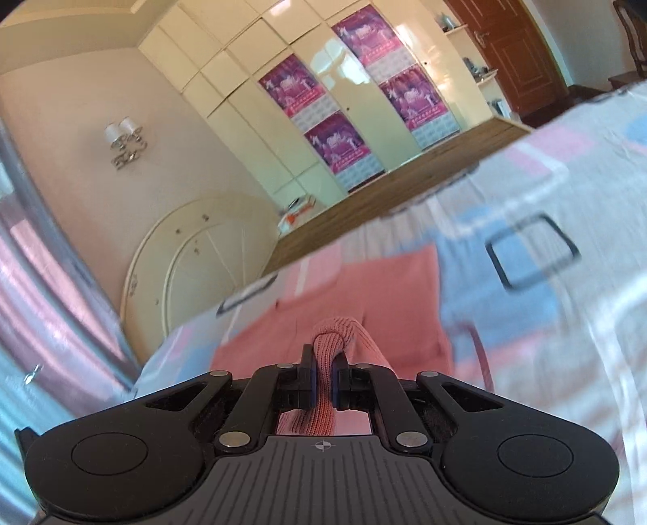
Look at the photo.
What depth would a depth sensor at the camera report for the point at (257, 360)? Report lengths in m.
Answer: about 0.57 m
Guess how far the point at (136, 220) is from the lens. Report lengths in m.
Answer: about 1.46 m
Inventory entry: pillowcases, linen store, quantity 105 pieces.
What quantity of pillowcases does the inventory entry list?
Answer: The entry lists 105 pieces.
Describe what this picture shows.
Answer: A black two-jawed gripper holds a pink garment over a bed with a patterned sheet, in a bedroom with cream panels, posters and a brown door.
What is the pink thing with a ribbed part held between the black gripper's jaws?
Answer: It is a pink piece of clothing.
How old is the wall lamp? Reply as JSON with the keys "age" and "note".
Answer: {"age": null, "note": "The lamp's age can't be told from the photo."}
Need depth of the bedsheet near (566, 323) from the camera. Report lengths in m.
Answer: about 0.23 m
